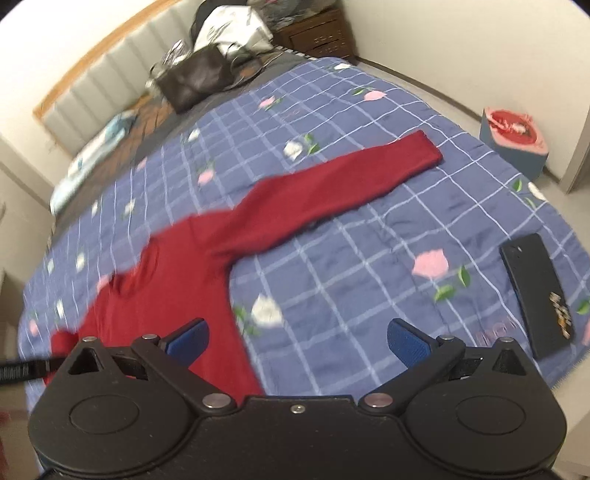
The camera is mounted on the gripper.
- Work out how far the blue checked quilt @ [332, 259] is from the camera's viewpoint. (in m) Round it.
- 0.38 meters
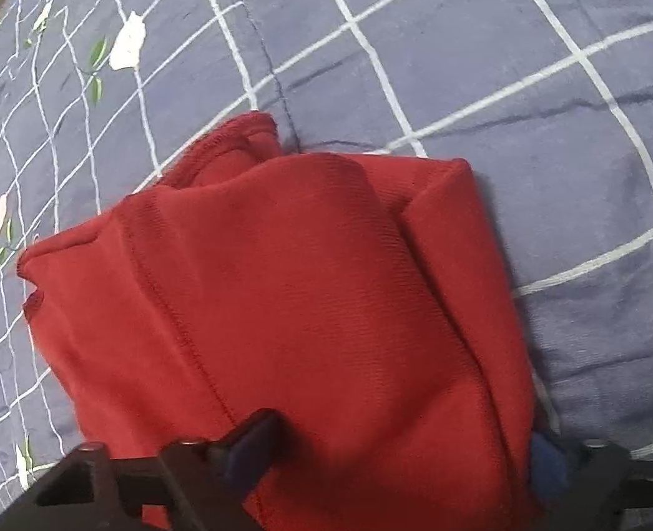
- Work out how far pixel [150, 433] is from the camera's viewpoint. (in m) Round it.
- 0.17 meters
